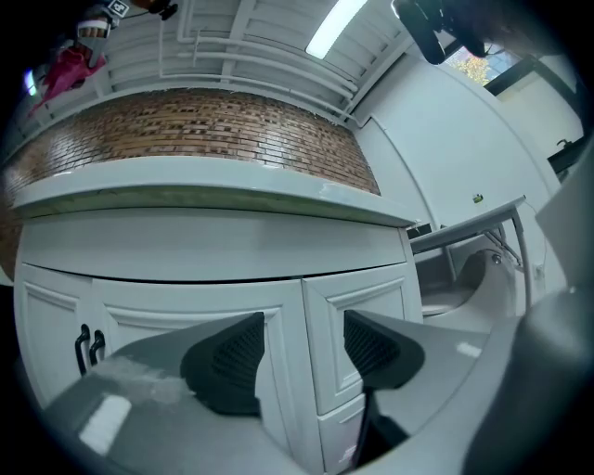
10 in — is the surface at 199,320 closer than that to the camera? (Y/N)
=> Y
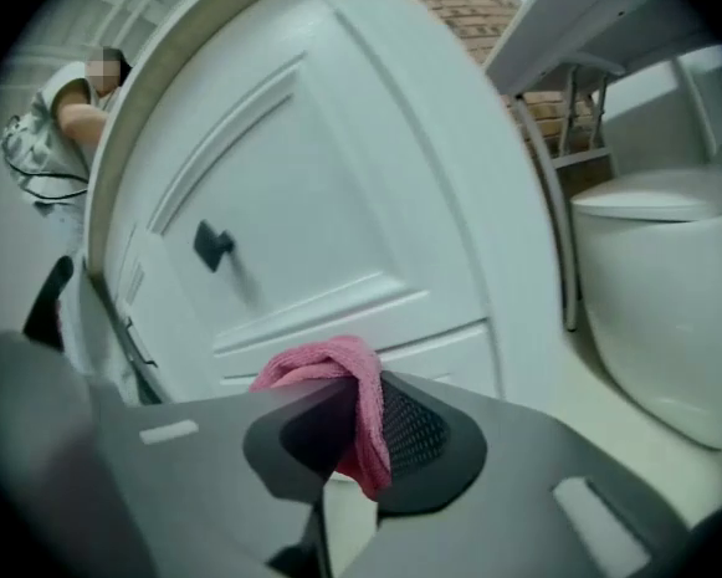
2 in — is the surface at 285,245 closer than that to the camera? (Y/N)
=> N
